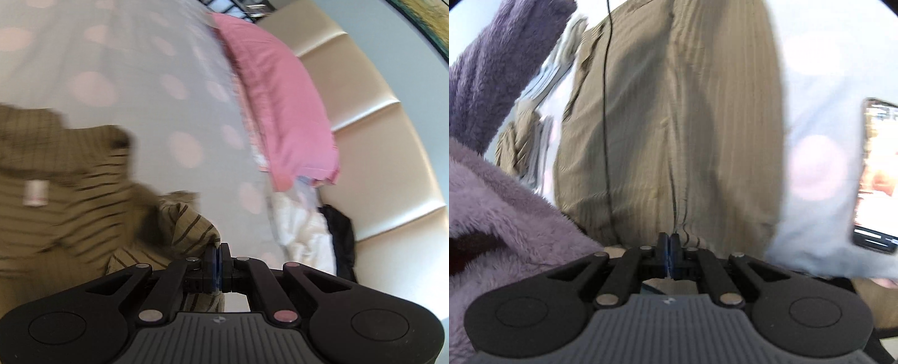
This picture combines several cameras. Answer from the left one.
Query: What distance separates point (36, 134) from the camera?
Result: 130 millimetres
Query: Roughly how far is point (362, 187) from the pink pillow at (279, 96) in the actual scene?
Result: 482 millimetres
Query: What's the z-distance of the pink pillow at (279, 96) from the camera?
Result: 606 millimetres
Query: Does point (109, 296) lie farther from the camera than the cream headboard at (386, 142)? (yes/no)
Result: no
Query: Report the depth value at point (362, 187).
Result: 759 millimetres
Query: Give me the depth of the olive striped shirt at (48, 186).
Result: 149 millimetres
